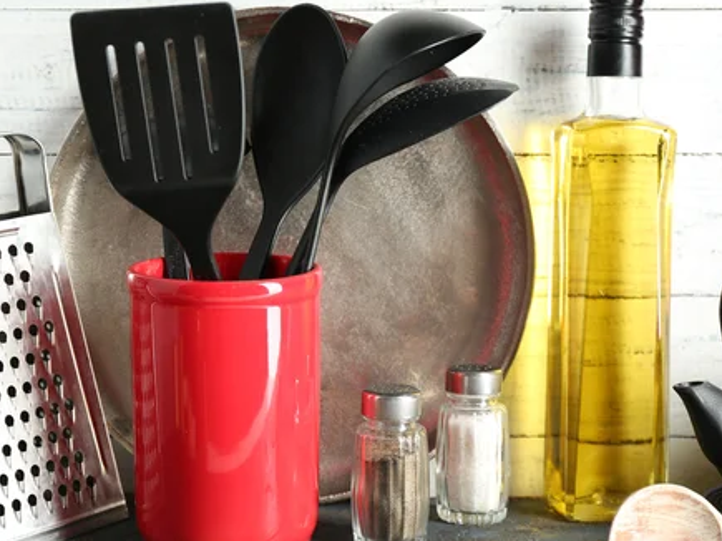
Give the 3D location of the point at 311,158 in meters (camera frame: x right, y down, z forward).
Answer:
(-0.04, -0.09, 0.94)

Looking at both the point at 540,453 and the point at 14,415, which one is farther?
the point at 540,453

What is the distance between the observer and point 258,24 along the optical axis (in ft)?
3.32

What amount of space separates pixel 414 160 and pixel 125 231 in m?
0.26

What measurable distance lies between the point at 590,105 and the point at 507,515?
354 millimetres

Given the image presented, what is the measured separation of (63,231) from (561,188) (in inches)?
16.7

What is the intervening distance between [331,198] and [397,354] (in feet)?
0.58

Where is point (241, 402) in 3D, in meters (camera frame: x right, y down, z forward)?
(-0.09, 0.10, 0.87)

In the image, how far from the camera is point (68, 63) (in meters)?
1.03

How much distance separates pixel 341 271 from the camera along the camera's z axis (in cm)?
105

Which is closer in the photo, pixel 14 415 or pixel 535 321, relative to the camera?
pixel 14 415

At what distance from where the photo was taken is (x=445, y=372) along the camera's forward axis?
3.40 ft

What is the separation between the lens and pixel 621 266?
989 millimetres

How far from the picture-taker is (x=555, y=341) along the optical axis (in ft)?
3.40

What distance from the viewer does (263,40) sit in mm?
1006

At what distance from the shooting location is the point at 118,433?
1042 mm

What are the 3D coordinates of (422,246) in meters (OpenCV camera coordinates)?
(0.05, -0.02, 1.05)

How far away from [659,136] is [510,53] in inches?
5.9

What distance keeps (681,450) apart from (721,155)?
0.27m

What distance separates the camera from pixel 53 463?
937 mm
